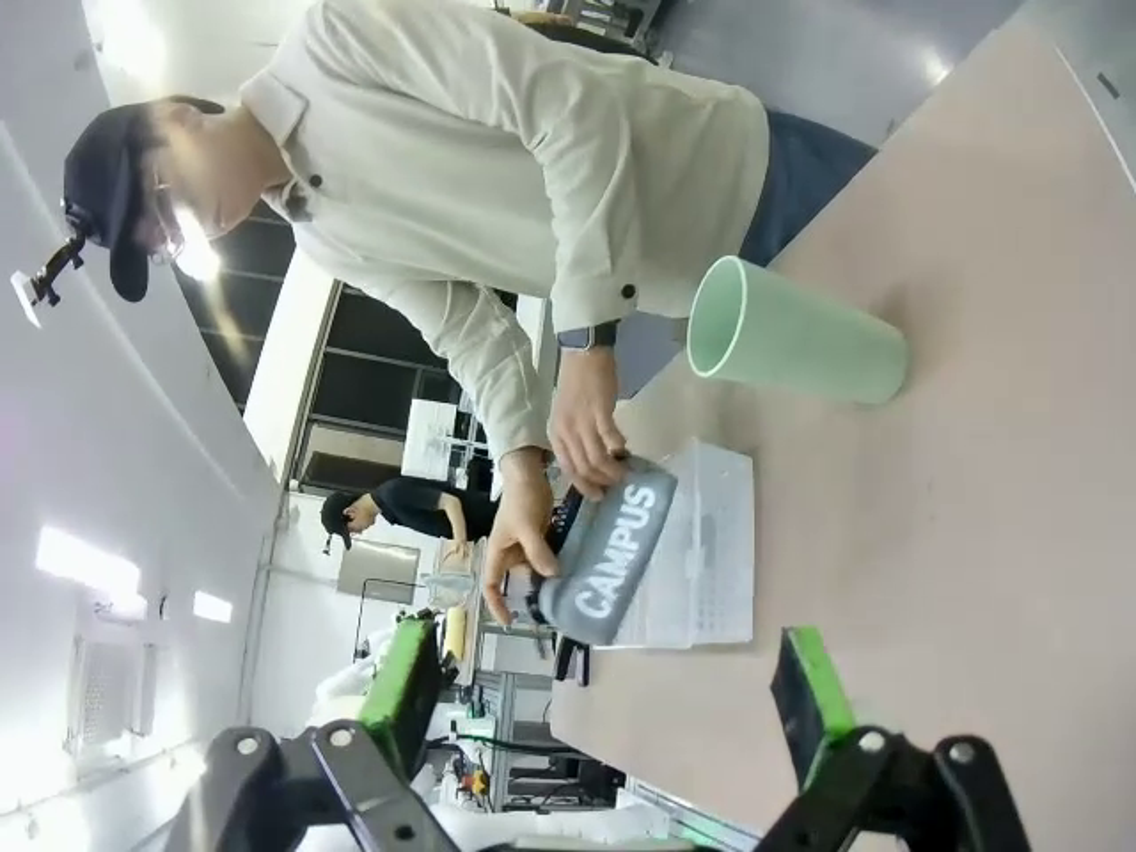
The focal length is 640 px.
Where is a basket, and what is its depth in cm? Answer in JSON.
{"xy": [719, 535], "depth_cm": 62.2}
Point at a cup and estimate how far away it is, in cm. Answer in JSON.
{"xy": [799, 336], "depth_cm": 41.4}
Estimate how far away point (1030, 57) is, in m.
0.315
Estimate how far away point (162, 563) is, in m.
3.115
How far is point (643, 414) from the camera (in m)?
1.006
